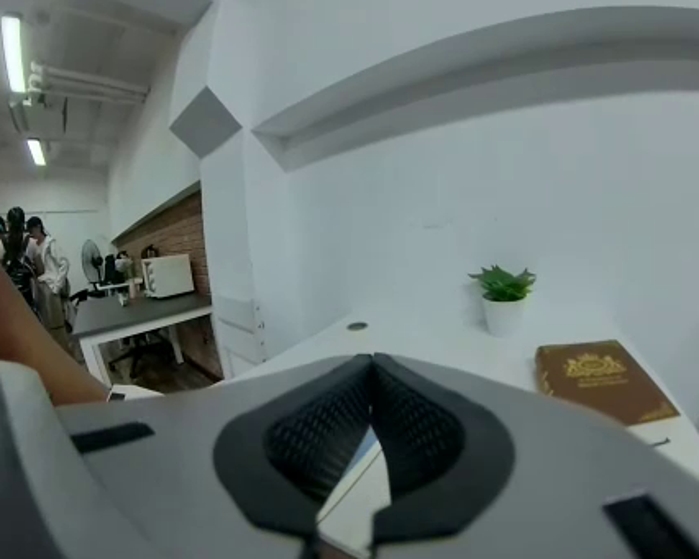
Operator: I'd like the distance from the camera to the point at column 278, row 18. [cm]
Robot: 61.4
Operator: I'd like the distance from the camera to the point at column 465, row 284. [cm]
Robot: 65.1
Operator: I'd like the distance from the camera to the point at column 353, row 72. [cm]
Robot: 51.8
